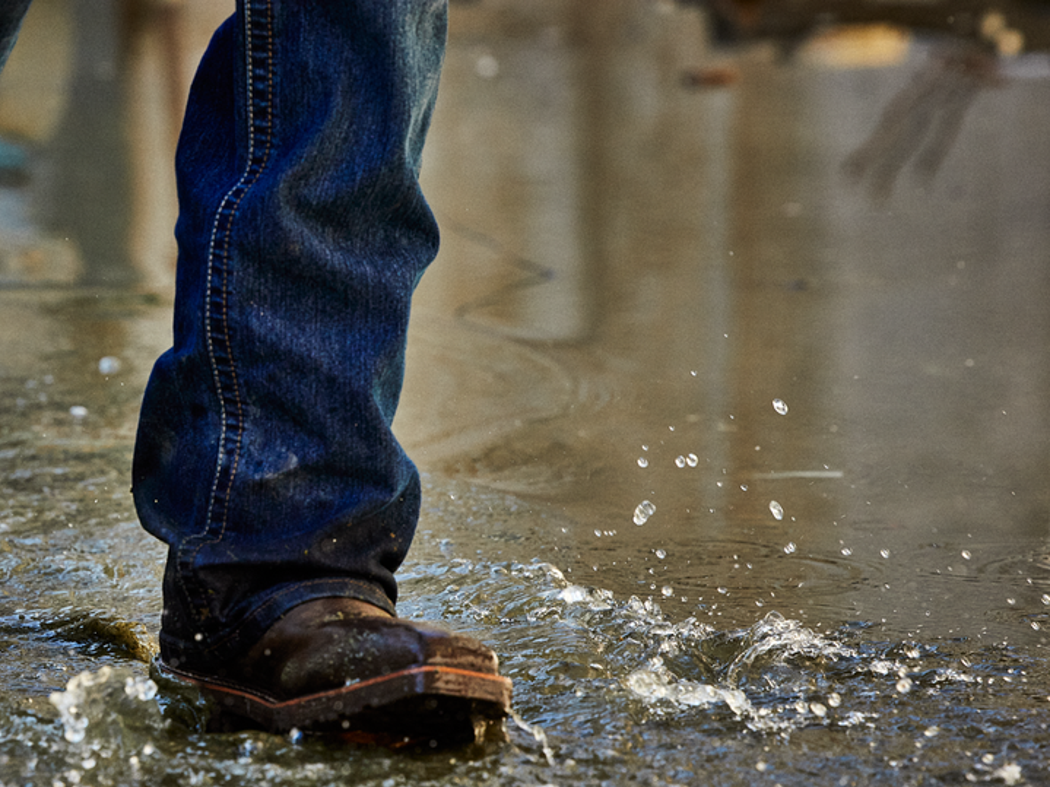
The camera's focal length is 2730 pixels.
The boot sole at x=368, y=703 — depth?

4.6 ft

